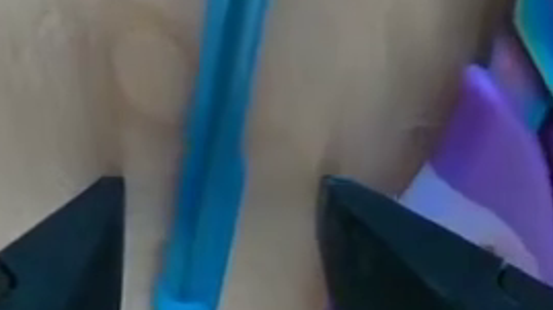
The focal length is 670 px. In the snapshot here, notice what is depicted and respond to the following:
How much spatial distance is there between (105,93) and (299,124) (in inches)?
1.16

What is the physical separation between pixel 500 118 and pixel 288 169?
0.031 meters

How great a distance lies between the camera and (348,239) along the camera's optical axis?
9.5 centimetres

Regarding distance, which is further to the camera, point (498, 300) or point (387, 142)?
point (387, 142)

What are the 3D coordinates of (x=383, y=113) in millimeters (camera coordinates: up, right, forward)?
(6, 16, 106)

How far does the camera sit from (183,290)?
111mm

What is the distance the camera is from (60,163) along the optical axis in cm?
9.8

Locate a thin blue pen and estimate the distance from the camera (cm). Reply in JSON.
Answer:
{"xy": [223, 66], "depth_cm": 9.4}

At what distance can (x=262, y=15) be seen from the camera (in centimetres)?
9.2

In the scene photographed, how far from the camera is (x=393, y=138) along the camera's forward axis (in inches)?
4.26

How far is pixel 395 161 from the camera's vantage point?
11.0 centimetres

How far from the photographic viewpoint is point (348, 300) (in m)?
0.097

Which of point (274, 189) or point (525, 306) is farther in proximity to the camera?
point (274, 189)

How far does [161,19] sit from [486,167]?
0.168ft

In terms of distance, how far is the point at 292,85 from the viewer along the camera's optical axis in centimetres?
10.0

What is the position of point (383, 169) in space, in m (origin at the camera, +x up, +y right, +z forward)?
(-0.002, 0.016, 0.111)
